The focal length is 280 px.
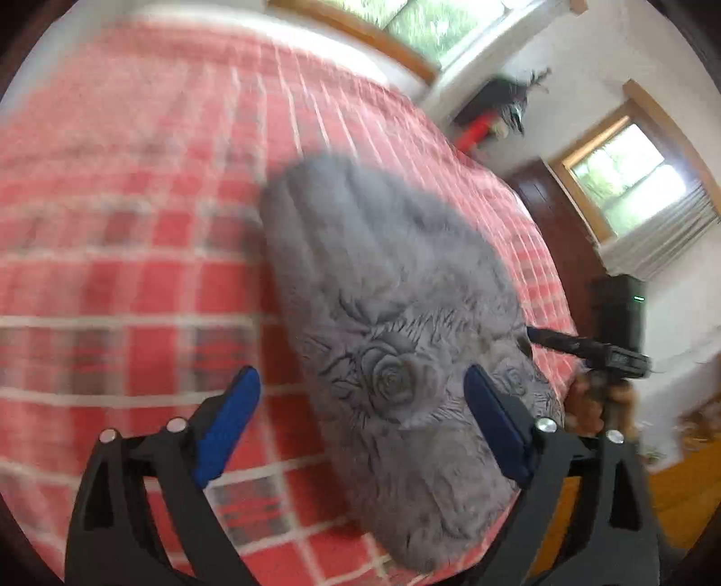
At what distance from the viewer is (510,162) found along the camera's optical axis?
2.33 metres

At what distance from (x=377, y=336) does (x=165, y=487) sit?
10.9 centimetres

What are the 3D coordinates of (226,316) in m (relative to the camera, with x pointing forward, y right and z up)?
(0.143, -0.077, -0.011)

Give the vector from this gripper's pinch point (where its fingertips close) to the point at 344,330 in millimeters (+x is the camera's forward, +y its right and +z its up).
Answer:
(2, -8, 18)

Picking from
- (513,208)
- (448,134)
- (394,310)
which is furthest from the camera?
(448,134)

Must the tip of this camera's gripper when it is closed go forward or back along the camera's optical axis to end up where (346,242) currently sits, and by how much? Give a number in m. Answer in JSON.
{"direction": "forward", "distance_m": 0.021}

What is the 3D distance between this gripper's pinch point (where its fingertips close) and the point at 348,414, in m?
0.02

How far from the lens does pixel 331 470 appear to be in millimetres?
133

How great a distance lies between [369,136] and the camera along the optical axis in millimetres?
400

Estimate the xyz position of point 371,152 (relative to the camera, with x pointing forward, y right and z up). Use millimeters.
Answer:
(363, 14, 208)

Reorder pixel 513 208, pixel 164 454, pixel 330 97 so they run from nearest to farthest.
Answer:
1. pixel 164 454
2. pixel 330 97
3. pixel 513 208

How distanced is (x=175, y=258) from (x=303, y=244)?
0.08 metres

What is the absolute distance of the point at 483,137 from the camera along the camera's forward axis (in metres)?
2.15

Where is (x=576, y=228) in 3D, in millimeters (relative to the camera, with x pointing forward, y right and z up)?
(1879, 1937, 613)

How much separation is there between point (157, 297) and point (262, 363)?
0.07m

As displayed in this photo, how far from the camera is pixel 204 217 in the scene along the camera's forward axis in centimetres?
16.3

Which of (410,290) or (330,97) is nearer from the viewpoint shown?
(410,290)

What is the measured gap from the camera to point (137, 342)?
106 millimetres

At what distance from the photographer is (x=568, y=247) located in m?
1.94

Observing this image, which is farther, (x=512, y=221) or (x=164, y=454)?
(x=512, y=221)

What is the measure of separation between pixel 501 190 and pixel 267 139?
0.77 meters

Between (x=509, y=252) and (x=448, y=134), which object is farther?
(x=448, y=134)

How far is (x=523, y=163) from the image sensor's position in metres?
2.24

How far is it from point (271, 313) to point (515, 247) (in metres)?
0.63

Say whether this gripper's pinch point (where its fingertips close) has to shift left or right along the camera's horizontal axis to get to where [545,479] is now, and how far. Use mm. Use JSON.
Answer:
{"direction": "right", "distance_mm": 46}

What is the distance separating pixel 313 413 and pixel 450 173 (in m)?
0.58

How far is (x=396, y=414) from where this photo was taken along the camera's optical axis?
0.12 m
